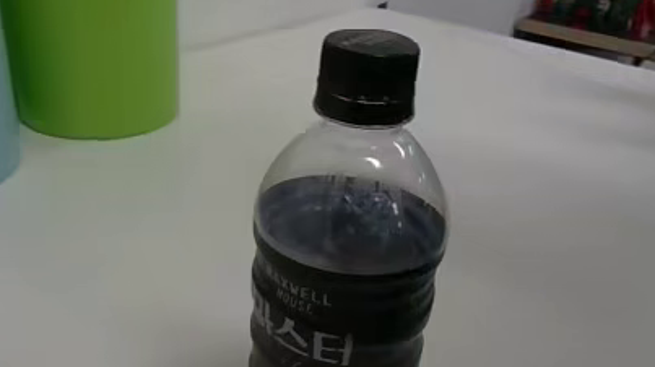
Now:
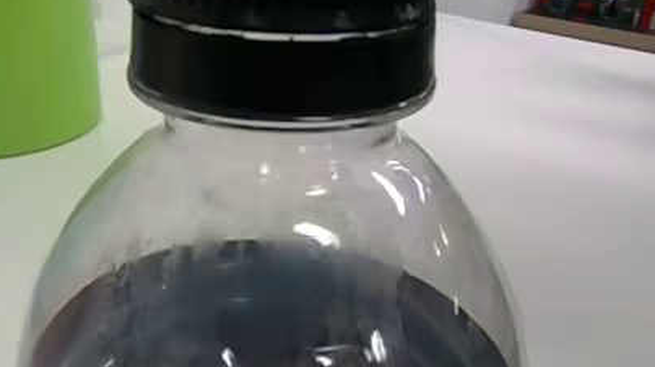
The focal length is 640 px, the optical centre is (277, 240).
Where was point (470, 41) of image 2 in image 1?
[472, 51]
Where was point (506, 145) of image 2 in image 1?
[494, 140]
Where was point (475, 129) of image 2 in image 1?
[471, 126]
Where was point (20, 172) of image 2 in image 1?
[127, 151]
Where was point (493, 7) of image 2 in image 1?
[498, 14]
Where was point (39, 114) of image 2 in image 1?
[140, 107]
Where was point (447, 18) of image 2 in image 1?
[454, 29]
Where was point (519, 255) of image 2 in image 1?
[495, 219]
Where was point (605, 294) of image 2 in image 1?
[553, 246]
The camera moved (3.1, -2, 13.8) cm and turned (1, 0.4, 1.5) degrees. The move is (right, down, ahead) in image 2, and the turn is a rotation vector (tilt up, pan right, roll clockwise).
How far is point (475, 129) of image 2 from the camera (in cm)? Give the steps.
In image 1: (471, 126)
Lens distortion: small
Without the rotation = (471, 126) rotated by (-1, -0.4, -1.5) degrees = (463, 133)
Disparity in x = 463 − 475 = -12 px
Pixels from centre = 463 − 277 = 186 px
Depth = (focal length × move right − pixels from centre × move ahead) / disparity = (640 × 3.1 − 186 × 13.8) / (-12) = (1984 − 2566.8) / (-12) = -582.8 / (-12) = 48.6 cm
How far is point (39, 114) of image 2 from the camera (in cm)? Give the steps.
In image 1: (140, 107)
Lens distortion: small
Without the rotation = (140, 107) rotated by (-1, -0.4, -1.5) degrees = (133, 122)
Disparity in x = 133 − 39 = 94 px
Pixels from centre = 133 − 277 = -144 px
Depth = (focal length × move right − pixels from centre × move ahead) / disparity = (640 × 3.1 − (-144) × 13.8) / 94 = (1984 − (-1987.2)) / 94 = 3971.2 / 94 = 42.2 cm
